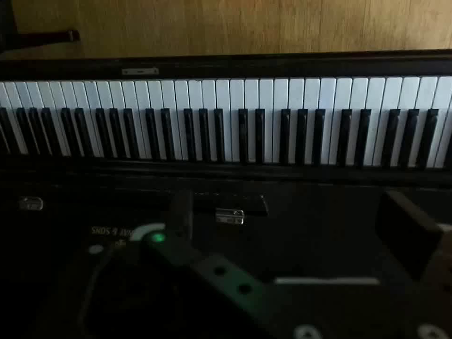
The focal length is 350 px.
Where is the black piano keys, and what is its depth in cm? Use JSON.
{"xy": [219, 136], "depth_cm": 60.1}
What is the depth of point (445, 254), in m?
0.106
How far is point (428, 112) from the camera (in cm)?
52.0
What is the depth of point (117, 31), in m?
1.346
